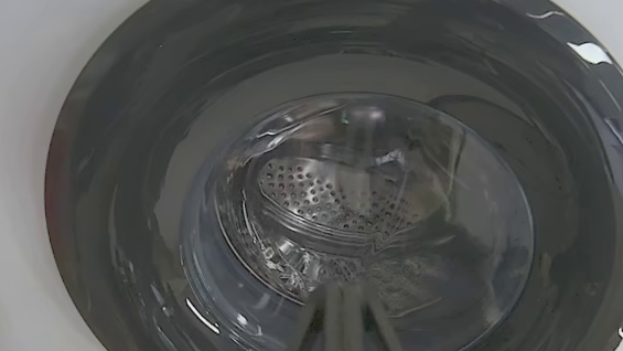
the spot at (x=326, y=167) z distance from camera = 0.440 m
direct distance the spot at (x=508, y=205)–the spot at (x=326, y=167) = 0.147 m
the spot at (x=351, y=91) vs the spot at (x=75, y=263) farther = the spot at (x=75, y=263)
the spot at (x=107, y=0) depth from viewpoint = 0.369 m
